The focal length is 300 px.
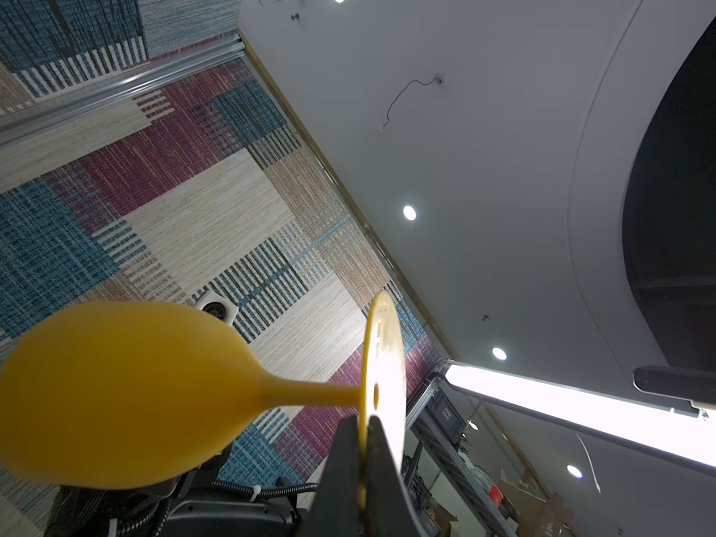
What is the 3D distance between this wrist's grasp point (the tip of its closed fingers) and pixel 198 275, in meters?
0.678

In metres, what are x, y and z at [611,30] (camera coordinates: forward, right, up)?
(1.026, 0.896, 0.787)

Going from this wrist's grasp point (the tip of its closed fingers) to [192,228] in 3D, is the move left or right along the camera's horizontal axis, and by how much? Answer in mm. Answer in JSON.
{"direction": "left", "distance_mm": 371}

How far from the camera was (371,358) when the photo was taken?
0.094 metres

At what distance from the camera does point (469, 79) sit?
4.821 ft

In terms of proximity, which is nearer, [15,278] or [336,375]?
[15,278]

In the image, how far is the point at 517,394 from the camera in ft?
2.187

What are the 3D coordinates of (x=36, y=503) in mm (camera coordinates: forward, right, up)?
(540, -556, -383)

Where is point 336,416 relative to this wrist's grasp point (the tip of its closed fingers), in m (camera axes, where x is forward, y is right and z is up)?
(0.692, -0.057, -0.309)

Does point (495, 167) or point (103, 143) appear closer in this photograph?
point (103, 143)

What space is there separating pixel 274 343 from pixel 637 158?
1580mm

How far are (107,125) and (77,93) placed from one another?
2.50 inches

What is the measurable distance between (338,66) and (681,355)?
2646 millimetres

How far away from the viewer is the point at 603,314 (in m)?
1.724

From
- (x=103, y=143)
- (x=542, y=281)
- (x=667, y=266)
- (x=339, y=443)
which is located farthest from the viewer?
(x=542, y=281)

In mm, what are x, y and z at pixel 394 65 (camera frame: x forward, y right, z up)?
(1722, 212, 1108)

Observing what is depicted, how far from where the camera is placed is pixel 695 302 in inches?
56.22

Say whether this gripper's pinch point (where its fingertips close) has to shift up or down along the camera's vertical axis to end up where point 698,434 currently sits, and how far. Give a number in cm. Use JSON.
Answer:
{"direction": "down", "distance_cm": 17.2}

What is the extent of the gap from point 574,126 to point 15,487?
194.0 cm

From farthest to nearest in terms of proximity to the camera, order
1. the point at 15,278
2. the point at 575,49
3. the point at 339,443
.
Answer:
the point at 575,49 > the point at 15,278 > the point at 339,443

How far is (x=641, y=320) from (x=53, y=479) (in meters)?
2.210

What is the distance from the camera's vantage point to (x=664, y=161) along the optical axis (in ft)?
3.910

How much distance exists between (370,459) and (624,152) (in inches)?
65.14

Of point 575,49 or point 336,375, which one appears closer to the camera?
point 336,375

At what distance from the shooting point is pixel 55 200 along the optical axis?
0.586 metres

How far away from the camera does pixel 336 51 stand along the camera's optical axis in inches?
77.58

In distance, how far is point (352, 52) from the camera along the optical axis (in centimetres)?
187.3
